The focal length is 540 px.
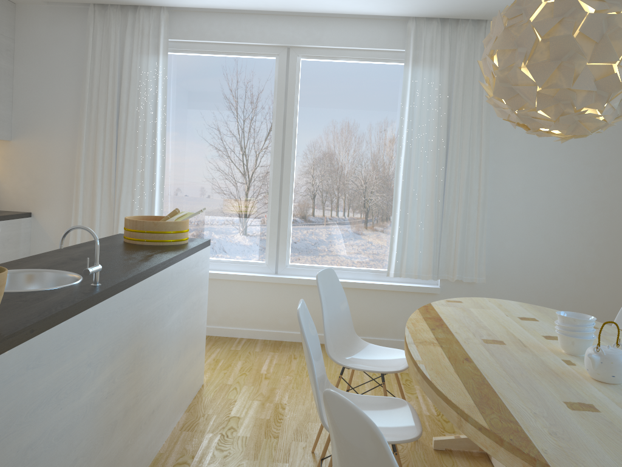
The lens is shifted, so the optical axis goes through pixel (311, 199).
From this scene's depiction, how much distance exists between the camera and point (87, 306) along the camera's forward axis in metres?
1.78

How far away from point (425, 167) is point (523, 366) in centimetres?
247

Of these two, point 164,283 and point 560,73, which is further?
point 164,283

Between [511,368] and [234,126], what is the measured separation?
3.19 metres

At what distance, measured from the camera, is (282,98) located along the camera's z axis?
14.8 ft

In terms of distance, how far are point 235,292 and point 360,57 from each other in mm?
2223

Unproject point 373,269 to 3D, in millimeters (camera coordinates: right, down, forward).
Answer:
(526, 592, 4544)

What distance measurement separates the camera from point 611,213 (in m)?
4.35

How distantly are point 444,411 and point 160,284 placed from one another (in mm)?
1422

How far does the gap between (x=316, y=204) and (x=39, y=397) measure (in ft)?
10.5

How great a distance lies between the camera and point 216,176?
15.1 ft

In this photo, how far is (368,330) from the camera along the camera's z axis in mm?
4489

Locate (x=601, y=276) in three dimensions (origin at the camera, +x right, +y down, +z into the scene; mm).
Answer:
(2363, 624, 4371)

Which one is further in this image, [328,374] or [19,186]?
[19,186]

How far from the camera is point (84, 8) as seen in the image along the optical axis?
177 inches

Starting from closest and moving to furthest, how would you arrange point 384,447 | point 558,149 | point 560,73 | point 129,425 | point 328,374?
point 384,447 < point 560,73 < point 129,425 < point 328,374 < point 558,149

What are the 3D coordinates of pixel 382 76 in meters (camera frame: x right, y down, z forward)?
(0.60, -1.02, 4.49)

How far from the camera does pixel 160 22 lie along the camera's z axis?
441cm

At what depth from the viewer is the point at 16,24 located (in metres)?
4.54

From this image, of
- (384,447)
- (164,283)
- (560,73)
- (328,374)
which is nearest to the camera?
(384,447)

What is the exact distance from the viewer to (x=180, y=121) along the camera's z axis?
4.60 metres

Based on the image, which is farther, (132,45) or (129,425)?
(132,45)

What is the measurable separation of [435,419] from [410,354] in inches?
52.0
